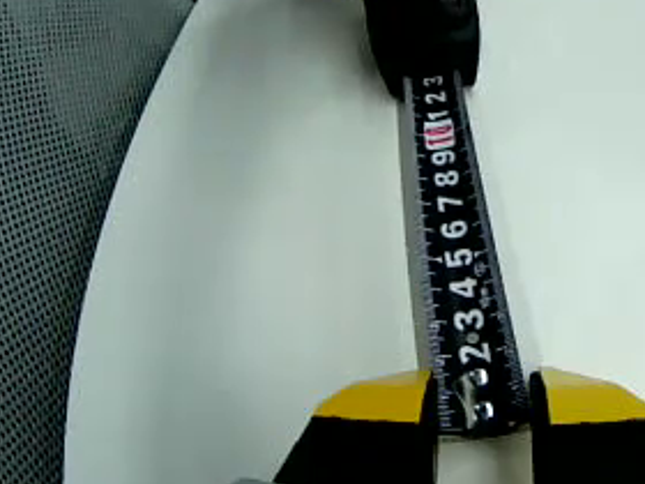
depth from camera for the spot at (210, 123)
I'd say 226 mm.

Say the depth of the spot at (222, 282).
About 178 mm from the camera.

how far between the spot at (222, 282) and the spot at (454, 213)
approx 87 mm

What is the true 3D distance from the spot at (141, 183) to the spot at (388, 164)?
The distance is about 118 mm.

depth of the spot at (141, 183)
Depth: 220 mm.

